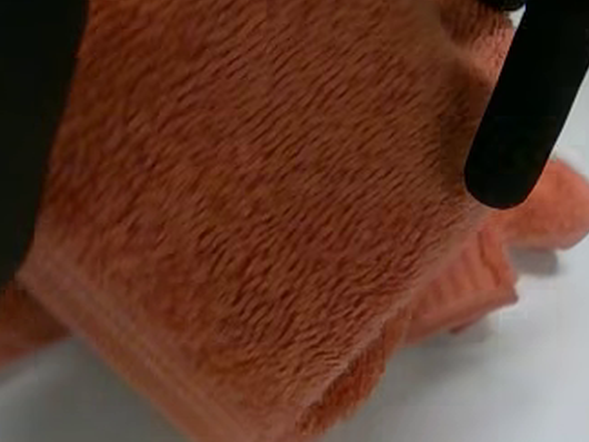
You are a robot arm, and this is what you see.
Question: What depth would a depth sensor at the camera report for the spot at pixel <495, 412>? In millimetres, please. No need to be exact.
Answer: 231 millimetres

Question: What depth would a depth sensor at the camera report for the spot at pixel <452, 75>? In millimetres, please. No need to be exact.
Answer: 143 millimetres

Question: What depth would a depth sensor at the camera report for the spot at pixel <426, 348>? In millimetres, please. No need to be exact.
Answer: 235 millimetres

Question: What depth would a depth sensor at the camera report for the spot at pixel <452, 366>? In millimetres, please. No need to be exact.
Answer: 235 millimetres

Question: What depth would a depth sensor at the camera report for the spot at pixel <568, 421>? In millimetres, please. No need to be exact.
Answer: 246 millimetres

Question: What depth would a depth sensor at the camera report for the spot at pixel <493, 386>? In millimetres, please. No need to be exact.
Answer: 238 millimetres

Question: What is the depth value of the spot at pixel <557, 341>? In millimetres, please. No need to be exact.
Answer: 275 millimetres

